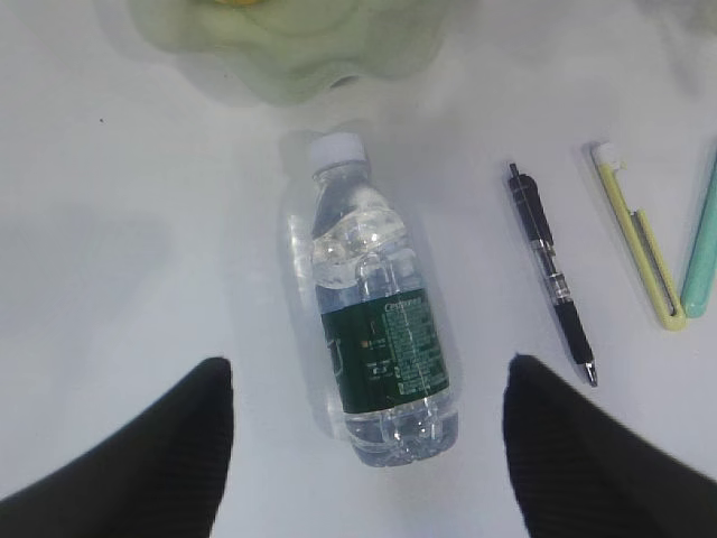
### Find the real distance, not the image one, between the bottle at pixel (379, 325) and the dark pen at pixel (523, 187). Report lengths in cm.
14.2 cm

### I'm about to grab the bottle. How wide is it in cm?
5.6 cm

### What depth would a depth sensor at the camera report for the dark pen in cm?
34.8 cm

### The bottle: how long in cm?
17.5 cm

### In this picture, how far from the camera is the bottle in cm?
27.5 cm

